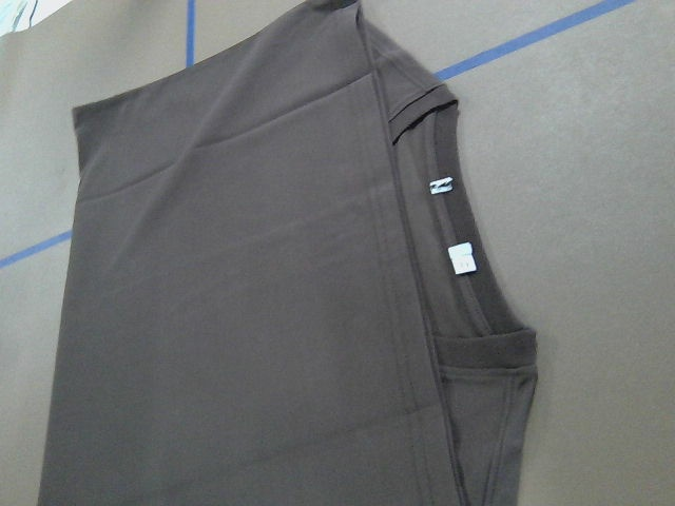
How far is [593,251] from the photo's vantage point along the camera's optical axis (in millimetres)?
271

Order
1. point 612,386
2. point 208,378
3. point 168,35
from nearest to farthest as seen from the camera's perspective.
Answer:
point 612,386 < point 208,378 < point 168,35

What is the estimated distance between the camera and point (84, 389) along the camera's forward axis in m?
0.396

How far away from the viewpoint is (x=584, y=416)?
9.60 inches

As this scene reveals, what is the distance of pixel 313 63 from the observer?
42.4cm

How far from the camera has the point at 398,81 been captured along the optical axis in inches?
14.81

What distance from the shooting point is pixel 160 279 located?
405 millimetres

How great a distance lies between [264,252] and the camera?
369 mm

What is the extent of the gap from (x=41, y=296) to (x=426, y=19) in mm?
428

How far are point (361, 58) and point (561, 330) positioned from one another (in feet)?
0.870

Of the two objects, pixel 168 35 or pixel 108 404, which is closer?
pixel 108 404

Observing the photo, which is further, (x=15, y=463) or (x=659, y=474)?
(x=15, y=463)

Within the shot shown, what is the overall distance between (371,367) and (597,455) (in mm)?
126

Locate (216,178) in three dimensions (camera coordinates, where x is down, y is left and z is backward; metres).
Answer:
(-0.063, 0.106, -0.422)

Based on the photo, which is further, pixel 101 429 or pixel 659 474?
pixel 101 429

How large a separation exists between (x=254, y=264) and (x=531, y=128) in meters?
0.215

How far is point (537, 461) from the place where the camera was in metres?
0.246

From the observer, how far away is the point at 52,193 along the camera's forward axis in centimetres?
52.3

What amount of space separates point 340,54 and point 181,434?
324 mm

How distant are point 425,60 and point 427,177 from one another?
0.343 ft

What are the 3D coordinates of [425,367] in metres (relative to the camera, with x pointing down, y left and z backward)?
(0.067, -0.050, -0.283)

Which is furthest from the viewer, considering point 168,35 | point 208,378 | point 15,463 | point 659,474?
point 168,35

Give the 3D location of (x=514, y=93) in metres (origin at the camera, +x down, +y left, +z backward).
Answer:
(-0.107, -0.118, -0.328)
